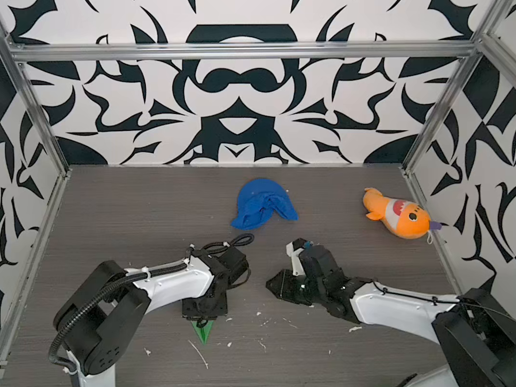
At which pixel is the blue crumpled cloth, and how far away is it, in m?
(258, 198), 1.071 m
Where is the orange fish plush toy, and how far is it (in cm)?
(407, 219), 100.1 cm
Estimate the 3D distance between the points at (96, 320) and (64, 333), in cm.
4.6
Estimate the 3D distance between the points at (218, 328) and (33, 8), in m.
0.900
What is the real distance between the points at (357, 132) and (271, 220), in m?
0.412
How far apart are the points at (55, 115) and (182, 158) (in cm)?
41.8
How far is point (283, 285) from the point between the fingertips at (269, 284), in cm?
10.9
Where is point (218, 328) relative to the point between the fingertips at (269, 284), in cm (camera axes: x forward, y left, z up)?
-2.6, 12.5, -10.1
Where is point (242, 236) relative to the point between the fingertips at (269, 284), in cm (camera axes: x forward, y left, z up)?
-10.0, 7.2, 13.0
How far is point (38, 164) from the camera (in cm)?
115.5
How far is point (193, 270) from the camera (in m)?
0.627
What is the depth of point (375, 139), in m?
1.212
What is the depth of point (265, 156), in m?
1.255
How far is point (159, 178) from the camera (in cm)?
124.4
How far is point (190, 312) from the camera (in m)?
0.812
